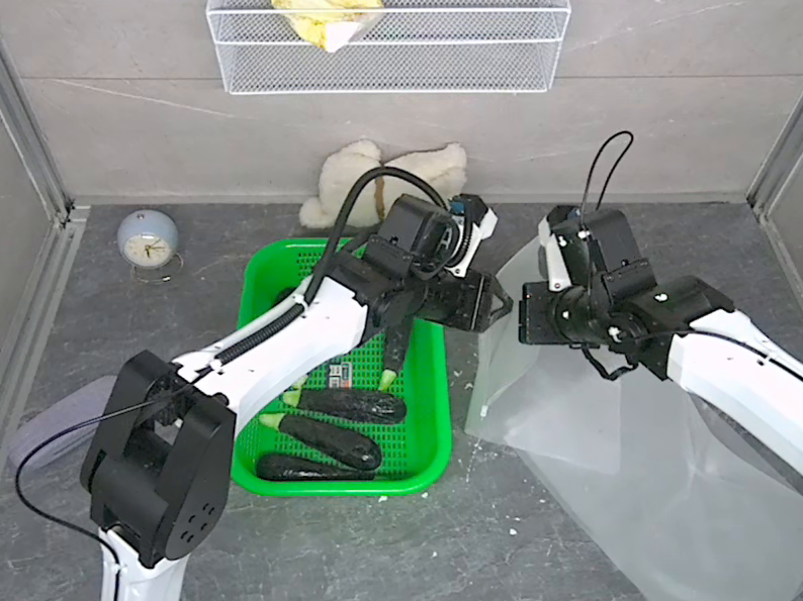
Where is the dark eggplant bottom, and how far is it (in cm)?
(280, 466), 89.1 cm
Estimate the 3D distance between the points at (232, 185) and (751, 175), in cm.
88.1
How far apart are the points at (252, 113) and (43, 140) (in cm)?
33.8
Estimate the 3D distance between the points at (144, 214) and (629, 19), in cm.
74.3
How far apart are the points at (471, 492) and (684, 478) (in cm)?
26.3
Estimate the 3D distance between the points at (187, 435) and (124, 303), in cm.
65.3
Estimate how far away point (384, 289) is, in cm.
66.3
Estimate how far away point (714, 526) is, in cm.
88.8
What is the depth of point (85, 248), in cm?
117.2
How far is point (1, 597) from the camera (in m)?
0.839
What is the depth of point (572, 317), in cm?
72.0
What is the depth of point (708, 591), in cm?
84.0
